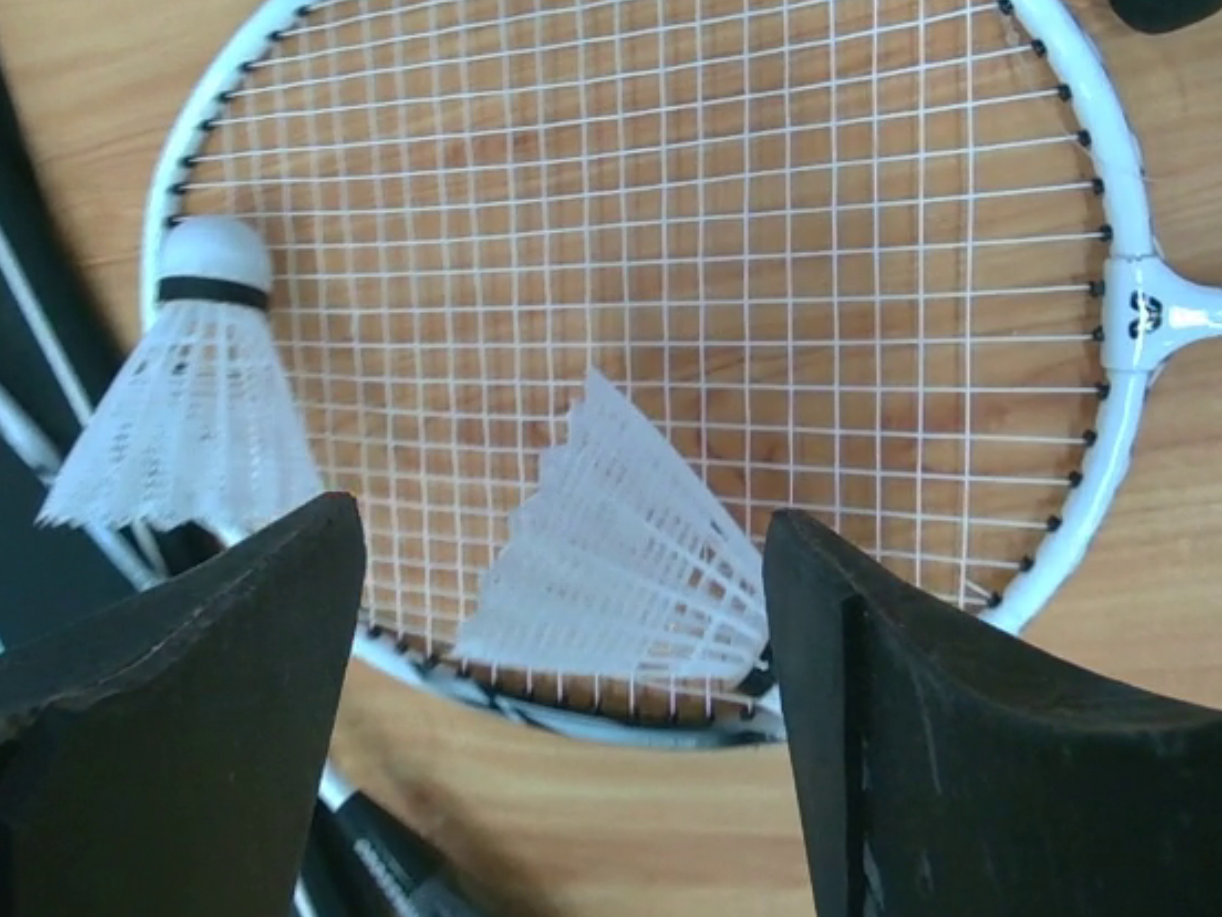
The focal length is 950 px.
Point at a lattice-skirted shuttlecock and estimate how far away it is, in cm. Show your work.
Pixel: (193, 452)
Edges: (124, 364), (311, 449)
Apparent span = √((311 - 124)² + (449 - 364)²) = 205 px
Real span ≈ 4.6 cm
Depth = focal length × real span / apparent span = 950 × 4.6 / 205 = 21.3 cm
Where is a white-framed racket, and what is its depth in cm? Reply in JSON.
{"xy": [680, 134], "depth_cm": 20.5}
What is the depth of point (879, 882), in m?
0.08
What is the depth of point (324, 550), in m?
0.13
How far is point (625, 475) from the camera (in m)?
0.17
